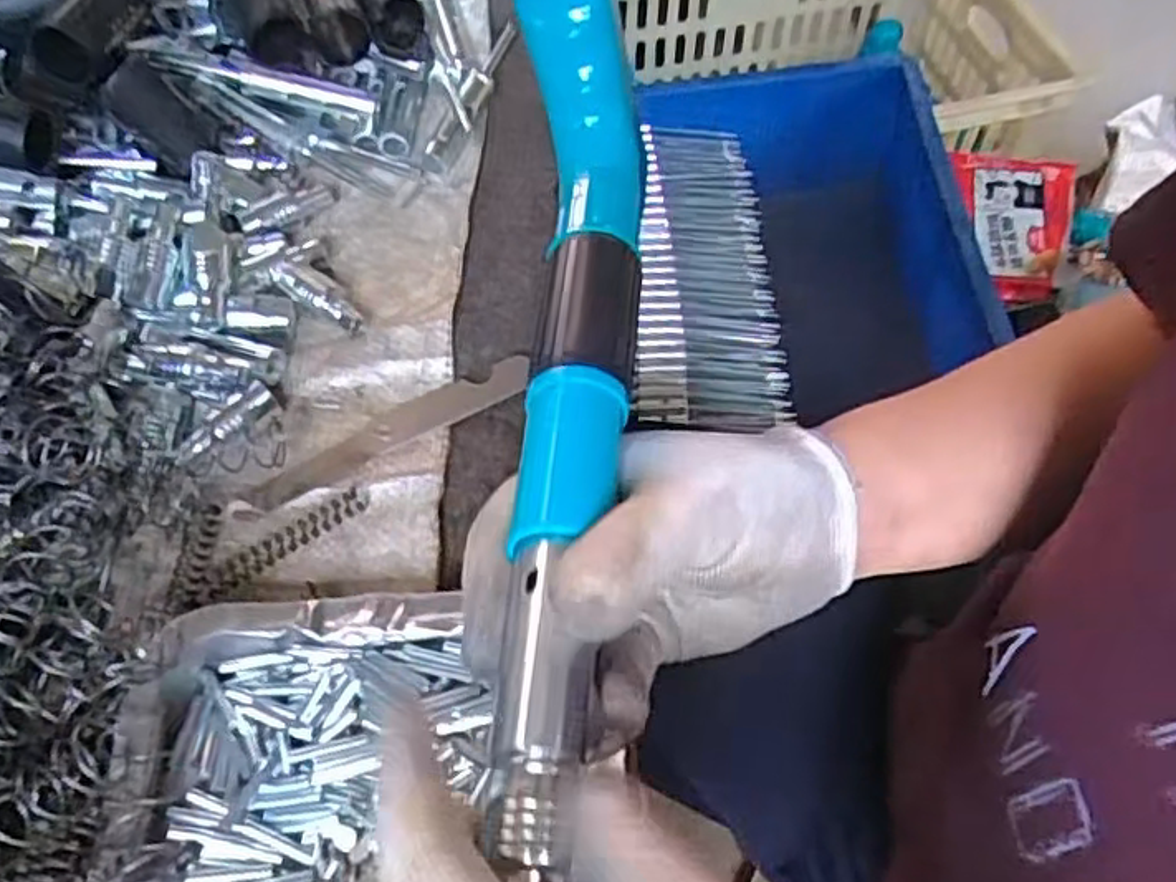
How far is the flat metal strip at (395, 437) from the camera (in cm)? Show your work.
Opposite edges: (232, 509), (528, 367)
Real size ≈ 15.7 cm
Apparent size = √((528 − 232)² + (509 − 367)²) = 328 px
Focal length ≈ 950 px
Depth = focal length × real size / apparent size = 950 × 15.7 / 328 = 45.5 cm
